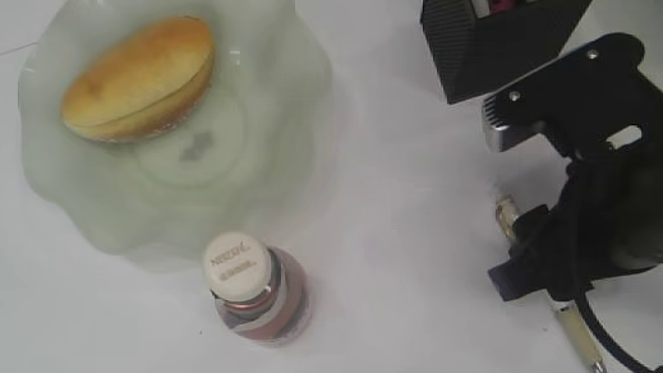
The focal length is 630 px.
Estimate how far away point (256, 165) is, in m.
0.464
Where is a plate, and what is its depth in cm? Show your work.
Position in the image: (174, 188)
Edge pixels: (22, 123), (314, 123)
Size in pixels = 314 - 22 = 292 px
Real size ≈ 20.5 cm
Distance = focal length · real size / size in pixels = 630 · 20.5 / 292 = 44.2 cm
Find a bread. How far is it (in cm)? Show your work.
Position in the image: (142, 86)
Edge pixels: (72, 128), (214, 44)
Size in pixels = √((214 - 72)² + (128 - 44)²) = 165 px
Real size ≈ 11.4 cm
Distance = focal length · real size / size in pixels = 630 · 11.4 / 165 = 43.5 cm
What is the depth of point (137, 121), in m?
0.441
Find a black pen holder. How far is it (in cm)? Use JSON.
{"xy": [486, 53], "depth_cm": 39.2}
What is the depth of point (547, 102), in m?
0.280
